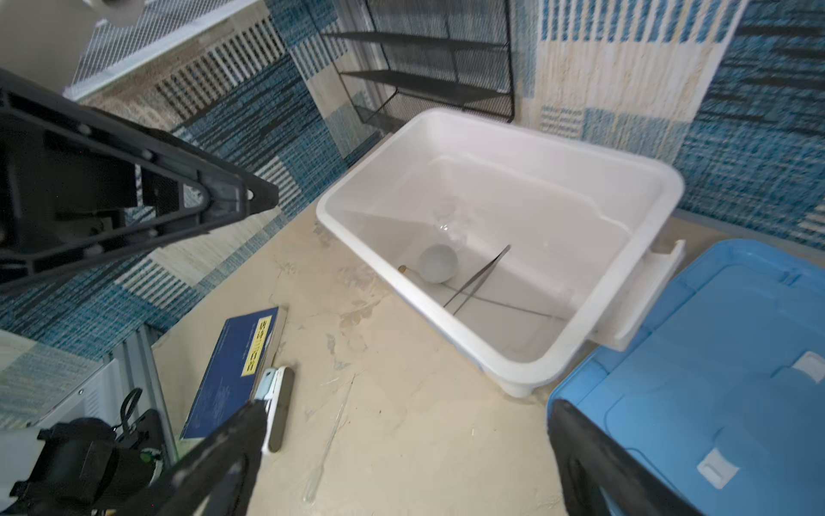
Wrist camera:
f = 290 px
Input: To tow the blue lid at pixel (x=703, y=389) toward the nearer side edge of the picture, do you pull it right?
Output: yes
Input: From the camera's view, which way, right or left, would the gripper need to slide to meet the blue lid?
Output: right
